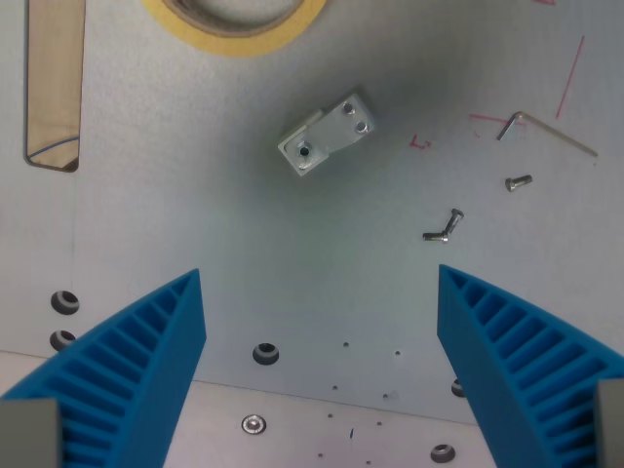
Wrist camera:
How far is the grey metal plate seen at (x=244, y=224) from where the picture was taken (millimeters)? around 320 millimeters
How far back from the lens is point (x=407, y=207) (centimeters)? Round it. around 32 centimeters
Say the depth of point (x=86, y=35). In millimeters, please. around 279 millimeters
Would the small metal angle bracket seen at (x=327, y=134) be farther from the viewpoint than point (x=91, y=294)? no
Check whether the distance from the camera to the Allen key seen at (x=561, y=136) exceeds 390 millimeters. no
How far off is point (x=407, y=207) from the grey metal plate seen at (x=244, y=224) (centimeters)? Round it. around 9 centimeters
